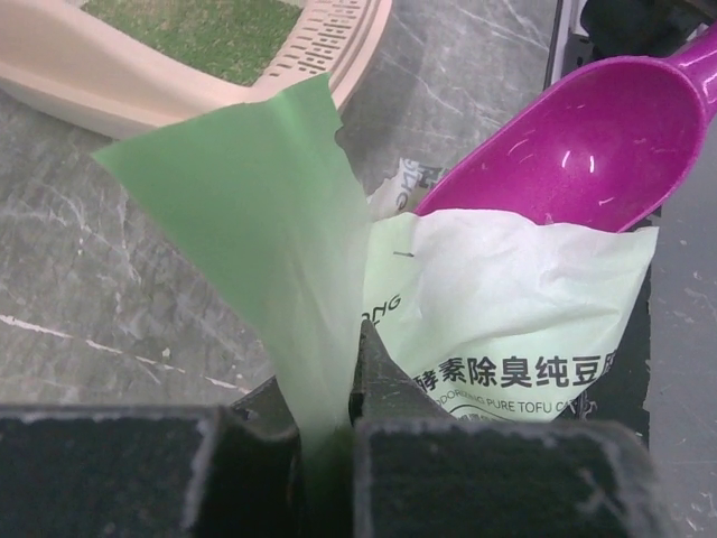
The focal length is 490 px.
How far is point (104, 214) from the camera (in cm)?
42.1
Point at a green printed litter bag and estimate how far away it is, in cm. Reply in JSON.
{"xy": [502, 294], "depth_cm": 15.1}
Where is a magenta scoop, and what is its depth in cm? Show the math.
Location: (587, 159)
Edge pixels: (572, 73), (671, 192)
Apparent size = sqrt((671 - 572)^2 + (192 - 73)^2) = 155 px
True size: about 5.3 cm
Depth = focal length * true size / apparent size = 490 * 5.3 / 155 = 16.8 cm
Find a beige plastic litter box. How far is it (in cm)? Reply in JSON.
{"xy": [63, 62], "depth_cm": 35.4}
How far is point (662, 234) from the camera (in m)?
0.45
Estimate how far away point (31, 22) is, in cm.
33.5
